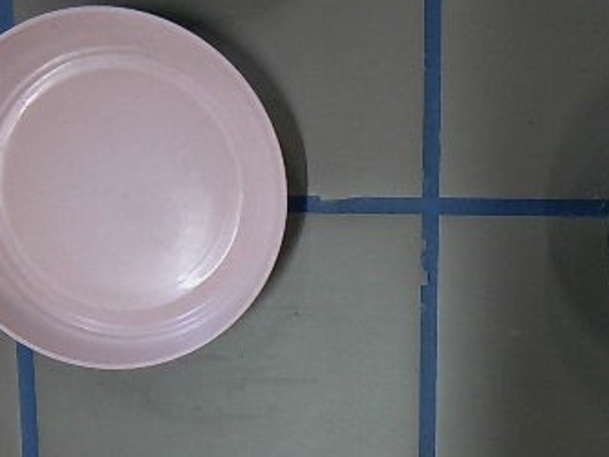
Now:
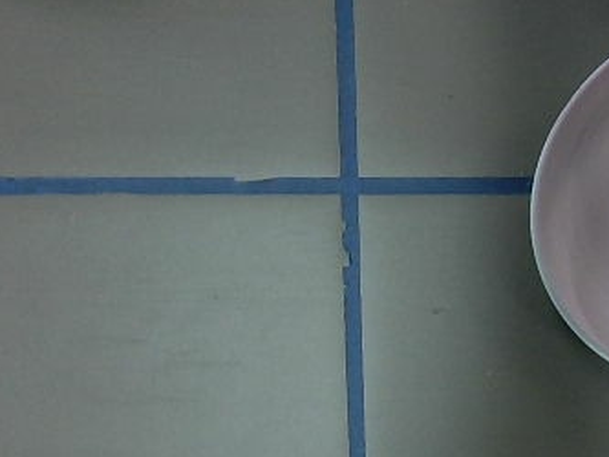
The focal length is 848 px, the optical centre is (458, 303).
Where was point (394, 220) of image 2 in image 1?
[472, 240]
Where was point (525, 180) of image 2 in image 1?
[599, 202]
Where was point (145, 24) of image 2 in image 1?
[242, 50]
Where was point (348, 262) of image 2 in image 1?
[426, 280]
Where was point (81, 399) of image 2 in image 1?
[154, 414]
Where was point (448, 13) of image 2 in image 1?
[531, 45]
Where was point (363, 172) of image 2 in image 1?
[443, 193]
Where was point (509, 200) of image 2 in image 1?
[582, 221]
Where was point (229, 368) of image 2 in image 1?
[304, 385]
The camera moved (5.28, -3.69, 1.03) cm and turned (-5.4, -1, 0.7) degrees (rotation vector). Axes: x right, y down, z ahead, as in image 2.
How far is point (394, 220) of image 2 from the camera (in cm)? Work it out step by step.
Match in image 1: (472, 240)
Lens distortion: small
Corrected for the turn = (472, 240) rotated by (5.4, 1, -0.7) degrees = (486, 159)
Parallax in x = 486 − 394 = 92 px
Pixels from centre = 486 − 458 = 28 px
Depth = (focal length × move right − pixels from centre × move ahead) / parallax = (848 × 5.28 − 28 × 1.03) / 92 = (4477.44 − 28.84) / 92 = 4448.6 / 92 = 48.4 cm
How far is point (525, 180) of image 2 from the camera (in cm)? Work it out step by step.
Match in image 1: (599, 202)
Lens distortion: small
Corrected for the turn = (599, 202) rotated by (5.4, 1, -0.7) degrees = (615, 117)
Parallax in x = 615 − 525 = 90 px
Pixels from centre = 615 − 458 = 157 px
Depth = (focal length × move right − pixels from centre × move ahead) / parallax = (848 × 5.28 − 157 × 1.03) / 90 = (4477.44 − 161.71) / 90 = 4315.73 / 90 = 48.0 cm
